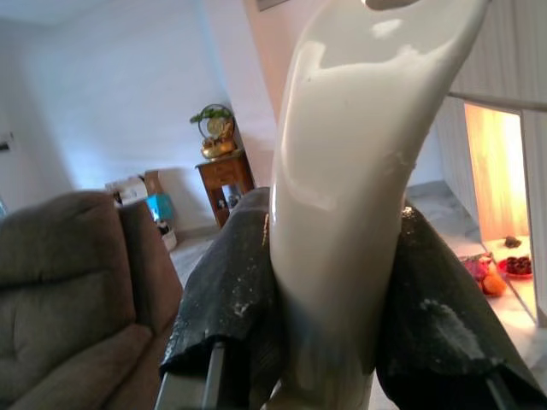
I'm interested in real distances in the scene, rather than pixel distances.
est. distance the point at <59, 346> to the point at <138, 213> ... 40cm.
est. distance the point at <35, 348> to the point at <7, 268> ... 23cm.
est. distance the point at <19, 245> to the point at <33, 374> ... 35cm.
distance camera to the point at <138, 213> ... 104cm.
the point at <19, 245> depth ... 92cm.
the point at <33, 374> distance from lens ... 92cm.
